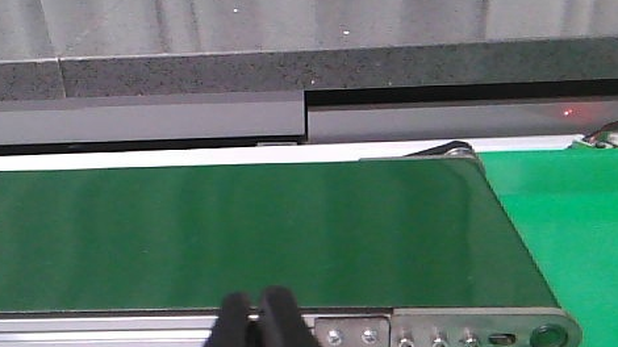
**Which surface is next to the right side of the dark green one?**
A brighter green surface is next to it on the right.

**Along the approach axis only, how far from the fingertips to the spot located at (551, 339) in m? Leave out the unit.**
0.15

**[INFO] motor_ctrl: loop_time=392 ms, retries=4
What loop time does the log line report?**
The log line reports a loop time of 392 ms.

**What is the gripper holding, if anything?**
Nothing visible

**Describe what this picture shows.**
A wide dark green surface with a metal edge stretches across the view, with a brighter green area to its right, a grey speckled ledge behind it and a blurry dark shape at the bottom.

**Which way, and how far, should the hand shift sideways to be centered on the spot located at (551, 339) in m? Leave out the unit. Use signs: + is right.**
+0.13

